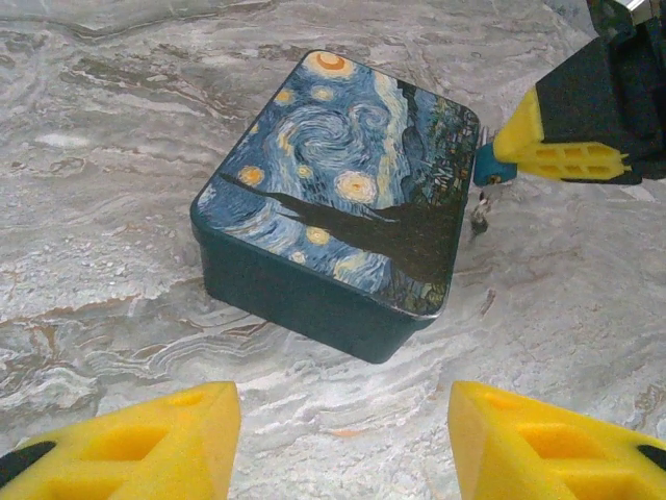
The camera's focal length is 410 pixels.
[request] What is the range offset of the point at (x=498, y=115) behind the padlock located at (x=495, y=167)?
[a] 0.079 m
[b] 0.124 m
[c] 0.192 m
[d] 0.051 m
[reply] c
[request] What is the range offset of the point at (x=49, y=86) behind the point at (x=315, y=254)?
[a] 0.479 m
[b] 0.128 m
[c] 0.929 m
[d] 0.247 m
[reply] b
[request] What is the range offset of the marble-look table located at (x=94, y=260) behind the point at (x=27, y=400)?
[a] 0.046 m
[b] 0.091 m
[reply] a
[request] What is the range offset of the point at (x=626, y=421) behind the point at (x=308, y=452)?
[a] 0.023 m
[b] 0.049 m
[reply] b
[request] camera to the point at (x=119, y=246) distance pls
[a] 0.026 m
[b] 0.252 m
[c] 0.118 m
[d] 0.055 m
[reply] b
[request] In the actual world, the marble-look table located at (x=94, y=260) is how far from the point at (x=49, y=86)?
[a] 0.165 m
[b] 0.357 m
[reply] a
